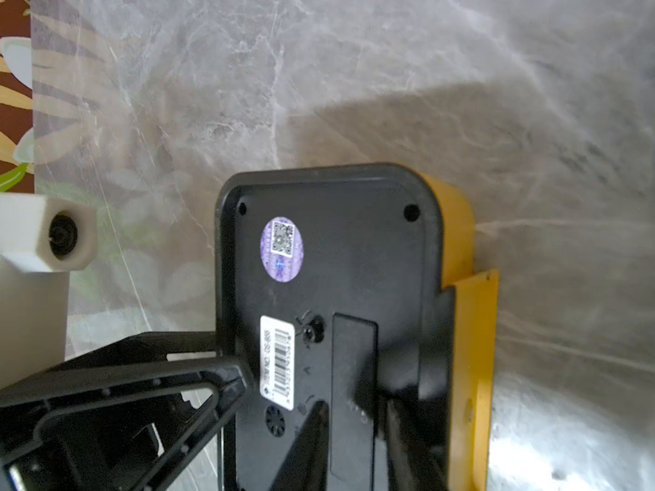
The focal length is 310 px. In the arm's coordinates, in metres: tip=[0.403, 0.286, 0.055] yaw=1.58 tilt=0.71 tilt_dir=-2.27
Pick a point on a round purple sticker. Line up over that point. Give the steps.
Round purple sticker: at (282, 251)
Spot straight below the gripper: (369, 408)
Offset right in the image ≈ -0.040 m
Offset up in the image ≈ 0.046 m
Image right, in the arm's axes = (cos(yaw), sin(yaw)) = (cos(1.58), sin(1.58)) = (-0.009, 1.000)
Image up, in the arm's axes = (-sin(yaw), cos(yaw)) = (-1.000, -0.009)
Move = offset right × image right + offset up × image up = -0.040 × (-0.009, 1.000) + 0.046 × (-1.000, -0.009) = (-0.046, -0.040) m
New position = tip + move = (0.403, 0.286) + (-0.046, -0.040) = (0.357, 0.246) m
Length of the move = √((-0.046)² + (-0.040)²) = 0.061 m
Lined up already (within 0.02 m)? 0.061 ≥ 0.02, so no
